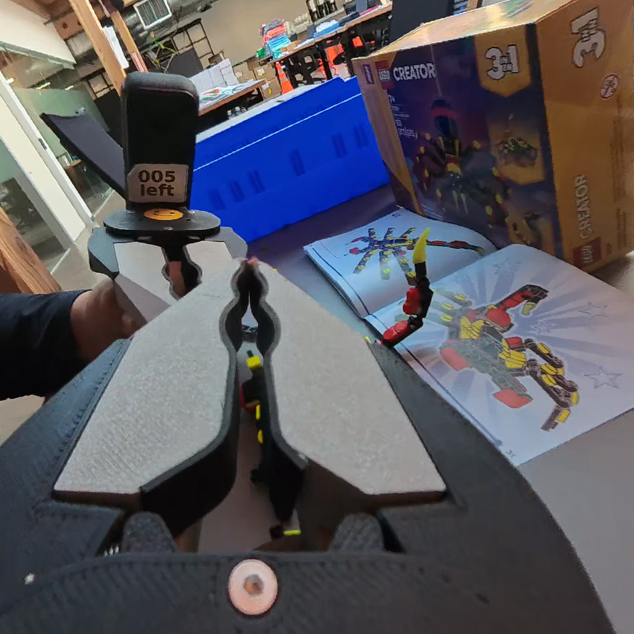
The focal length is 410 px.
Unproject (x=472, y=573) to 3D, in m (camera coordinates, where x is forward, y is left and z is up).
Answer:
(0.060, -0.019, -0.034)

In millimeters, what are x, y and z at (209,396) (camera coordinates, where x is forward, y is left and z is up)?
(80, 22, -15)

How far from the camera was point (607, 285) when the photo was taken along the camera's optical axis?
0.777 ft

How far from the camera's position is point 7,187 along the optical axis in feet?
12.47

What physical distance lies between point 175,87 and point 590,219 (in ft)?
0.78

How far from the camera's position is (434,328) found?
256 millimetres

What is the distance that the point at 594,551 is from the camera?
0.516 feet

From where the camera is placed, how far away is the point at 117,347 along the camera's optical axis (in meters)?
0.09

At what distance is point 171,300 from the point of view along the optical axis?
172mm

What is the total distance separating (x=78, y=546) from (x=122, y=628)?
0.01 meters

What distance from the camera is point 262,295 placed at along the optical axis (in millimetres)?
117

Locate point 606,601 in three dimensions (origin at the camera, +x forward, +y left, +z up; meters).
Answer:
(0.146, -0.085, -0.086)

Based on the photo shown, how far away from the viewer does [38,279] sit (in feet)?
3.41

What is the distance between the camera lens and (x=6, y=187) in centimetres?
377.9
